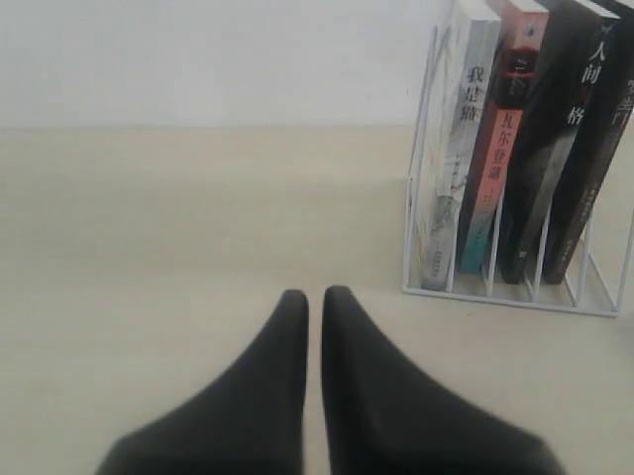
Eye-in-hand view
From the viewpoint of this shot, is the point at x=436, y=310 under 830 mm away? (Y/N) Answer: Y
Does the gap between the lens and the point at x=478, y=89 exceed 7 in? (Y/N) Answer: Y
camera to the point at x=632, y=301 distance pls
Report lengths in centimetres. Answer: The camera is 39.0 cm from the point at x=632, y=301.
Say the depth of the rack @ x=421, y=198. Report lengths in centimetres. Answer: About 42.1 cm from the camera.
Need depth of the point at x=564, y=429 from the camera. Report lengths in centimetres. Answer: I'd estimate 29.6 cm.
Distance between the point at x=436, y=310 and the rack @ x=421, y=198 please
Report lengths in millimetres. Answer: It comes to 97 mm.
